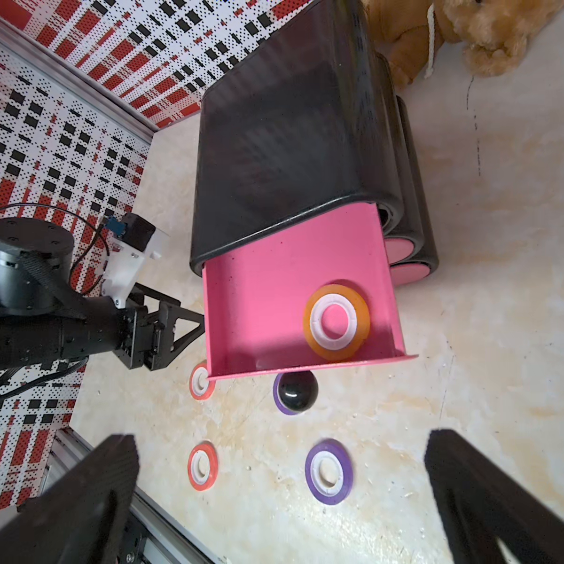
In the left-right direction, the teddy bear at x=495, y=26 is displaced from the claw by 21.8 cm to the right.
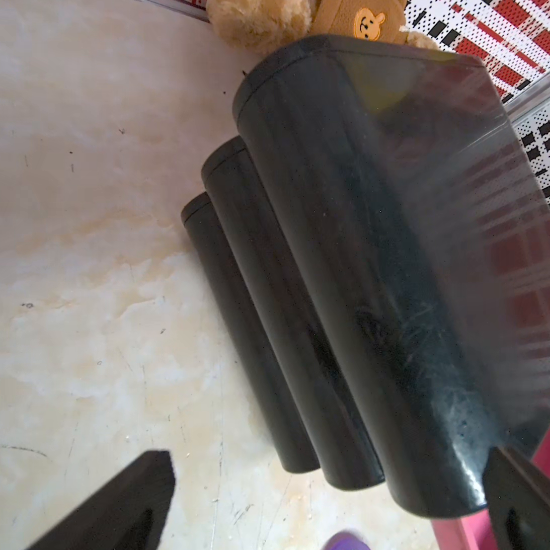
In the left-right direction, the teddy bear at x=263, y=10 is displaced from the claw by 5.0 cm to the left.
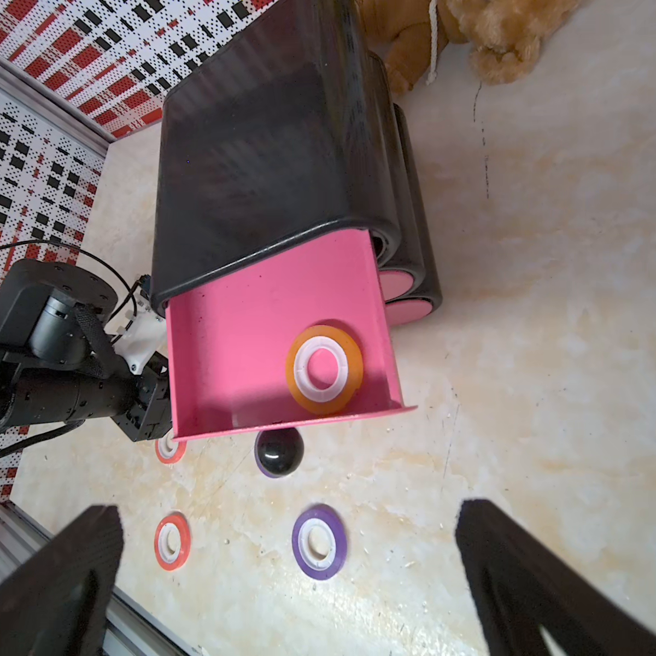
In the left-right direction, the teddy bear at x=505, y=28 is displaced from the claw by 19.2 cm to the right.
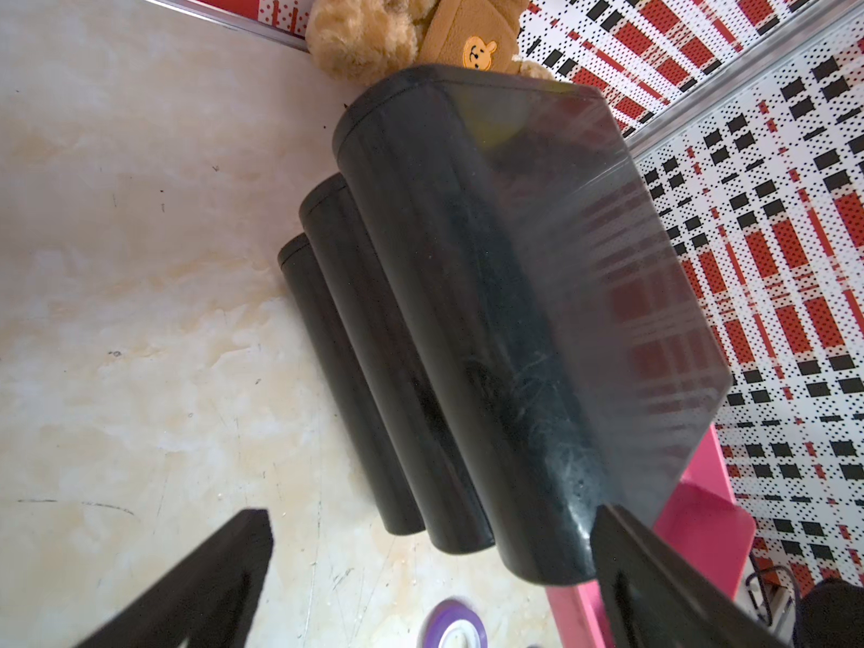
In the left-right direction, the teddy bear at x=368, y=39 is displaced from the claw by 4.5 cm to the left.
